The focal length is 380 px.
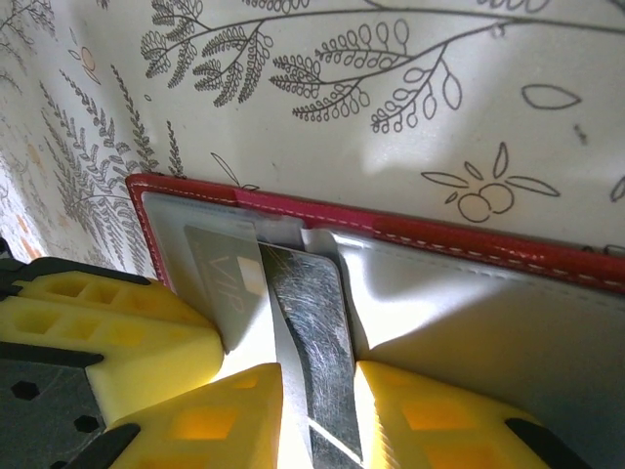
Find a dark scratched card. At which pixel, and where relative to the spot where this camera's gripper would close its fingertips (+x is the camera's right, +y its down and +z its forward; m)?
[312,322], offset (-0.002, -0.014, 0.000)

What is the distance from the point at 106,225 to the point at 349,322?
149 mm

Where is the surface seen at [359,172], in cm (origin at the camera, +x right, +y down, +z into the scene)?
(0.8, -1.2, 7.2)

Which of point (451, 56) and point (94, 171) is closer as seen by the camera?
point (451, 56)

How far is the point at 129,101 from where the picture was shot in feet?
0.384

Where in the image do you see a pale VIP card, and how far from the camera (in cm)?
[221,269], 11.1 cm

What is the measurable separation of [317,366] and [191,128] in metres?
0.071

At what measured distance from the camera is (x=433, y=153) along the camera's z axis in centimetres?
6.1

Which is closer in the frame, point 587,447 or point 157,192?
point 587,447

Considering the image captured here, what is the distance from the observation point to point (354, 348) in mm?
90

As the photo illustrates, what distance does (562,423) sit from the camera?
0.213 ft

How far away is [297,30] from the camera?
0.067 m

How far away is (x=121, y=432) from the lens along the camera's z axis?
6.1cm

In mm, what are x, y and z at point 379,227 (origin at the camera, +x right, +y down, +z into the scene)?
(12, -1, 73)

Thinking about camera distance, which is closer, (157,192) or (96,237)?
(157,192)

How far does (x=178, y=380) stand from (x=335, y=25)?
10.6 cm

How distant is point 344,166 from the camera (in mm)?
74

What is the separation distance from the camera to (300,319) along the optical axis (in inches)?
3.78

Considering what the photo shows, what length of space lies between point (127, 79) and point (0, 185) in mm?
304
